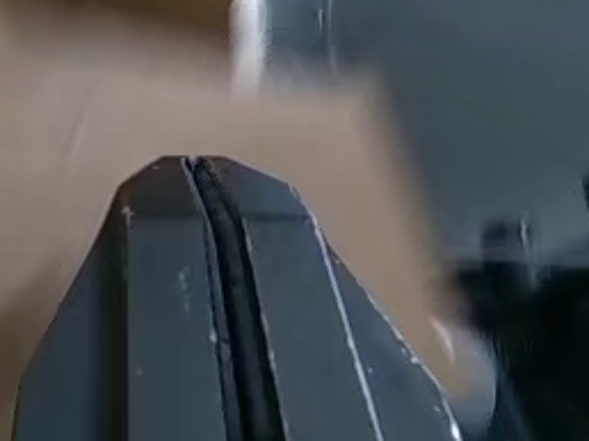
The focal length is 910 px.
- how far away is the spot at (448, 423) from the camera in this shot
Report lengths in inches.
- About 2.6 in.
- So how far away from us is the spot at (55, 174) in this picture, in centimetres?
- About 10.5 cm.
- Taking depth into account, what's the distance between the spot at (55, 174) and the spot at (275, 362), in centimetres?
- About 5.2 cm.
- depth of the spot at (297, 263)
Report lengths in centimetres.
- About 7.1 cm.
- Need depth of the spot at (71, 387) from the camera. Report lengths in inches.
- About 2.5 in.
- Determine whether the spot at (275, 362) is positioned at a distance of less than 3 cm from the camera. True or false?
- False.
